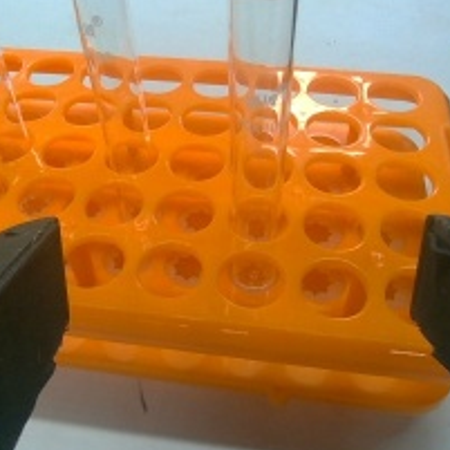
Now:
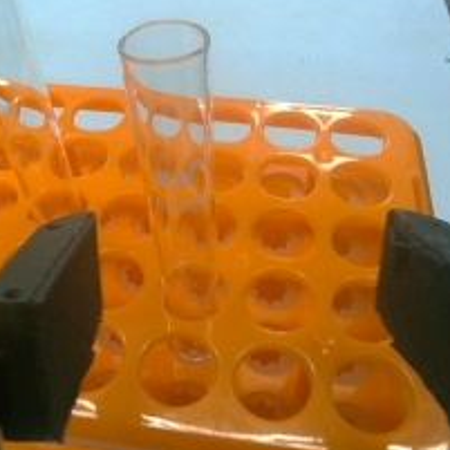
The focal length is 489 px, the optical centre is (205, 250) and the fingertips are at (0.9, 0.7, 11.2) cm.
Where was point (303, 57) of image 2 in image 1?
[330, 40]
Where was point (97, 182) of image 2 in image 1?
[166, 134]
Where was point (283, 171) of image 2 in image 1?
[326, 128]
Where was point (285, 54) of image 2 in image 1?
[314, 39]
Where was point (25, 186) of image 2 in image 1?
[106, 140]
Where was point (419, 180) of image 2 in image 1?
out of view
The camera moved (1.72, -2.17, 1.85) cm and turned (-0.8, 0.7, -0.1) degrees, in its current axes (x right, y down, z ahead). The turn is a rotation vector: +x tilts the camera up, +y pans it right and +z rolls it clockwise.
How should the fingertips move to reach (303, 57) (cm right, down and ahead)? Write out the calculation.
Match in image 1: (330, 40)
Lens distortion: small
Corrected for the turn = (330, 40) rotated by (0.8, -0.7, 0.1) degrees = (325, 33)
Disparity in y = 33 - 57 = -24 px
Pixels from centre = 33 - 250 = -217 px
Depth = (focal length · move down - pixels from centre · move ahead) / disparity = (489 · (-2.17) - (-217) · 1.85) / (-24) = (-1061.13 - (-401.45)) / (-24) = -659.68 / (-24) = 27.5 cm
Right of the camera = (x - centre x) · depth / focal length = (303 - 205) · 27.5 / 489 = 5.5 cm
Down from the camera = (y - centre y) · depth / focal length = (57 - 250) · 27.5 / 489 = -10.9 cm
Offset = (right, down, depth) - fingertips = (5.5, -10.9, 27.5) - (0.9, 0.7, 11.2) = (4.6, -11.6, 16.3) cm
Between the fingers? no
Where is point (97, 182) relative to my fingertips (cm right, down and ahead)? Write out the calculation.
Match in image 1: (166, 134)
Lens distortion: small
Corrected for the turn = (166, 134) rotated by (0.8, -0.7, 0.1) degrees = (160, 127)
Disparity in x = 160 - 97 = 63 px
Pixels from centre = 160 - 205 = -45 px
Depth = (focal length · move right - pixels from centre · move ahead) / disparity = (489 · 1.72 - (-45) · 1.85) / 63 = (841.08 - (-83.25)) / 63 = 924.33 / 63 = 14.7 cm
Right of the camera = (x - centre x) · depth / focal length = (97 - 205) · 14.7 / 489 = -3.2 cm
Down from the camera = (y - centre y) · depth / focal length = (182 - 250) · 14.7 / 489 = -2.0 cm
Offset = (right, down, depth) - fingertips = (-3.2, -2.0, 14.7) - (0.9, 0.7, 11.2) = (-4.1, -2.7, 3.5) cm
Between the fingers? no
